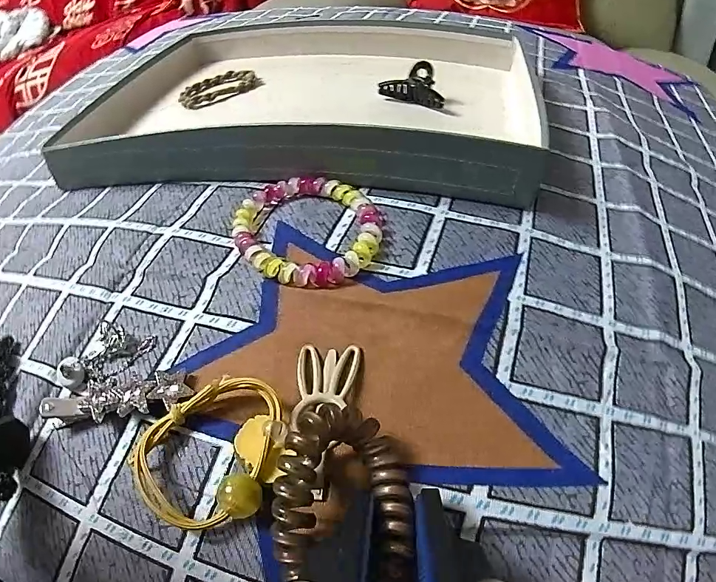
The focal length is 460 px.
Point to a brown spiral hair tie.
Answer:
(388, 477)

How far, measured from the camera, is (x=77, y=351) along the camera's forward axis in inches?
6.55

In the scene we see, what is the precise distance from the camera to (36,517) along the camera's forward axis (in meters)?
0.118

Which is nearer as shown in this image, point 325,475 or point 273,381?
point 325,475

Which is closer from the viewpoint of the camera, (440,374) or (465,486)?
(465,486)

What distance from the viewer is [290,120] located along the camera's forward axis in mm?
272

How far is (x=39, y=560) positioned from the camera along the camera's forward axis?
10.7 cm

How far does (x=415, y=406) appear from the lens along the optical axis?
0.467 feet

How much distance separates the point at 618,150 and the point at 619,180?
39 mm

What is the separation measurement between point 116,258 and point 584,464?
21.7 cm

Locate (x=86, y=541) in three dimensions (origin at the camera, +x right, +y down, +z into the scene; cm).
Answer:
(-9.2, 7.6, 11.4)

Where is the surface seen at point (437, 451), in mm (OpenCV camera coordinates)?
(24, 49, 131)

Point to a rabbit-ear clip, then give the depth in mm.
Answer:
(329,374), 150 mm

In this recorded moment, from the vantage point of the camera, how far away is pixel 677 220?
0.699ft

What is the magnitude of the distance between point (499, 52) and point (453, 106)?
10.6 cm

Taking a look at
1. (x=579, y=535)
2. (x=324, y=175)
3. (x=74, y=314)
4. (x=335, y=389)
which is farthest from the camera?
(x=324, y=175)

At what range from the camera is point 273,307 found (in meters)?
0.173

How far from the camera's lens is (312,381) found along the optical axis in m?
0.151

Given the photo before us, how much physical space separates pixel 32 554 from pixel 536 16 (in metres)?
1.164
